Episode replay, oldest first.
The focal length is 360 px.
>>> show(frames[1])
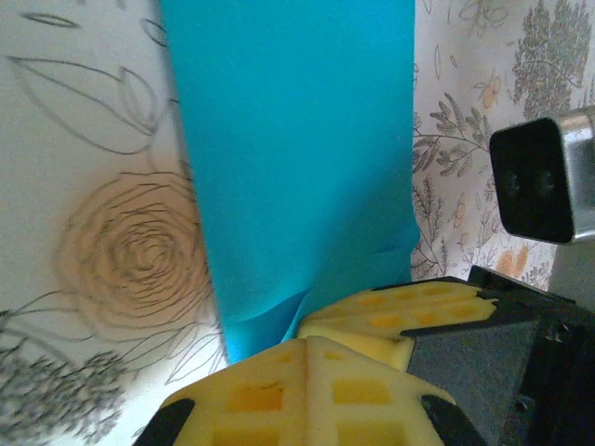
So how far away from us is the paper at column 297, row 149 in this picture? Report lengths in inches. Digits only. 4.1
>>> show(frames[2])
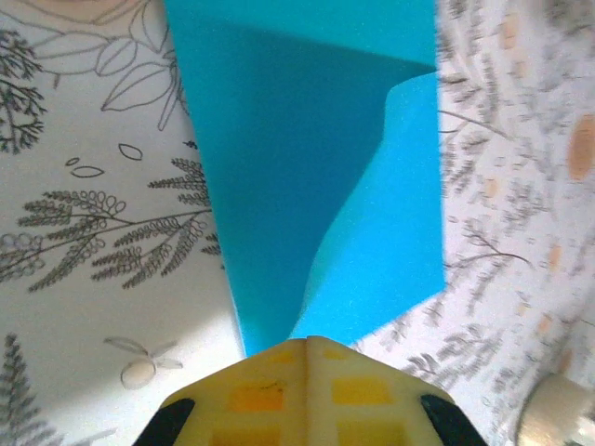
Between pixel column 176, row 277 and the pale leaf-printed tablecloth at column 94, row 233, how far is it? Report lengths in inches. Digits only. 0.9
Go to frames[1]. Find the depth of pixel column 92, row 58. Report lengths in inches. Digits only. 2.7
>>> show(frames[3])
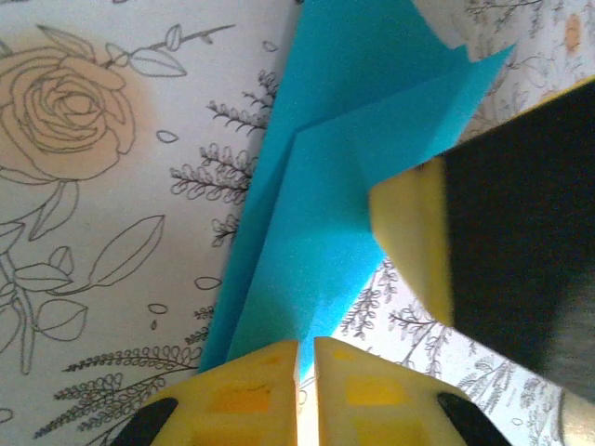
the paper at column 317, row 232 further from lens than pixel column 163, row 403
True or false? True.
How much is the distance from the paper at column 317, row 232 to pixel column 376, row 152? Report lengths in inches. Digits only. 1.2
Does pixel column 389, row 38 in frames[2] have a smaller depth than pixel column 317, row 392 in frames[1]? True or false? False.
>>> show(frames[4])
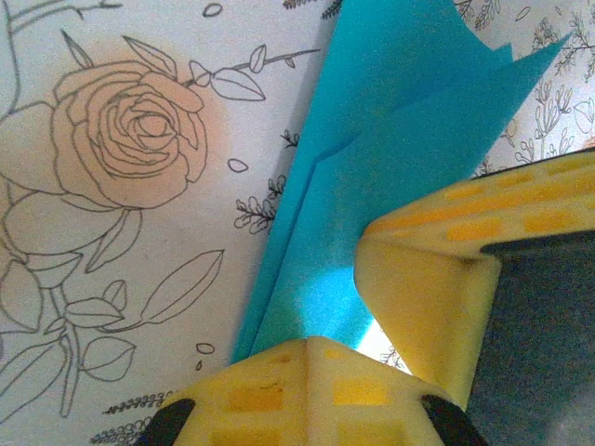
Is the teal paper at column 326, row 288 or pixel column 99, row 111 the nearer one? pixel column 99, row 111
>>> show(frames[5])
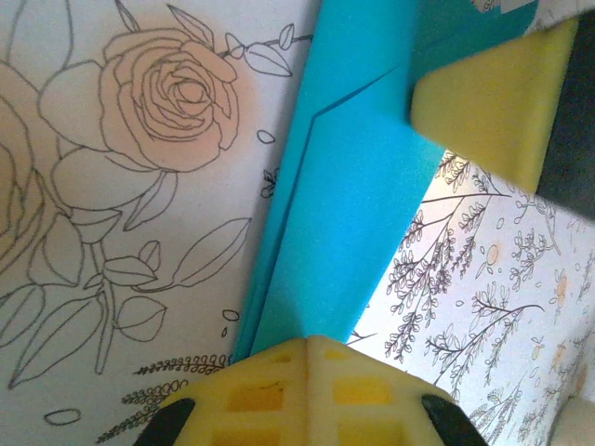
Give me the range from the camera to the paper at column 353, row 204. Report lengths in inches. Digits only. 3.8
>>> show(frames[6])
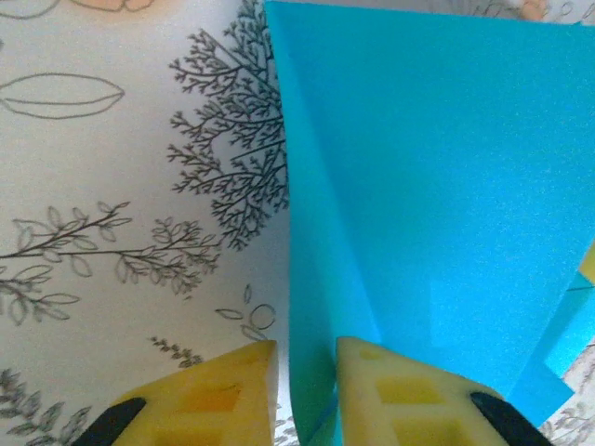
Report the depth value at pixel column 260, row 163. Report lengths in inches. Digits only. 3.6
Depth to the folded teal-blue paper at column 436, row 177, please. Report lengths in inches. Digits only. 4.1
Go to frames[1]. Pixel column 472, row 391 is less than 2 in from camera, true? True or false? False.
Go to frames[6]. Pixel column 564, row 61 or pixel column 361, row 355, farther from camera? pixel column 564, row 61
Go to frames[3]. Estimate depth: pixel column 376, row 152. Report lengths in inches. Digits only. 4.3
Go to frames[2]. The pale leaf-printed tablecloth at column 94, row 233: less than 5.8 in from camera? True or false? True.
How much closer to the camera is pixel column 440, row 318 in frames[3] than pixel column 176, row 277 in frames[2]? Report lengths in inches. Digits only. 0.8
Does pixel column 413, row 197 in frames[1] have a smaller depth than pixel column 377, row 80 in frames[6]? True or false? False.
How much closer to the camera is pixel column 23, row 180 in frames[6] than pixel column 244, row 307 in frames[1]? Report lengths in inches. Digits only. 1.5
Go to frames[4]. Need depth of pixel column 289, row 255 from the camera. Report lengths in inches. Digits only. 3.4
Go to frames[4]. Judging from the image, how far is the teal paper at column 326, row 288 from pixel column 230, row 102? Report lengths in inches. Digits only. 2.0
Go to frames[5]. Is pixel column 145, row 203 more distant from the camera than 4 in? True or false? False.
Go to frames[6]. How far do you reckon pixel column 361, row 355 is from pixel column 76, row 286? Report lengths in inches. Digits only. 2.5
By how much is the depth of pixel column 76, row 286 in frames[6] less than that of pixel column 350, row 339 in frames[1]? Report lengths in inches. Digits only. 1.2
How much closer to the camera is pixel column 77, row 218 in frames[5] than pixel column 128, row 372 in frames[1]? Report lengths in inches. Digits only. 1.0
